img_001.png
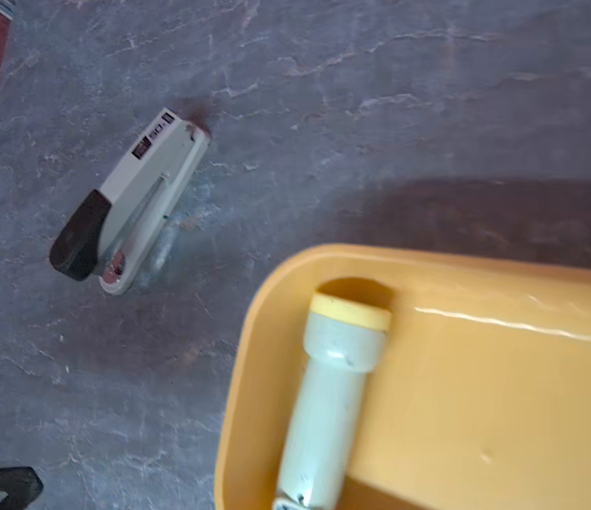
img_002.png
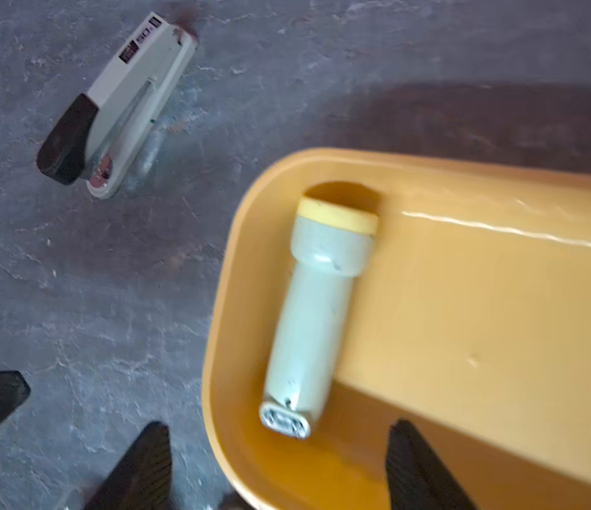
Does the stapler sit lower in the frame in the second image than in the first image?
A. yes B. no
B
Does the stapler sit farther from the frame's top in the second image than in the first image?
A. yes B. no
B
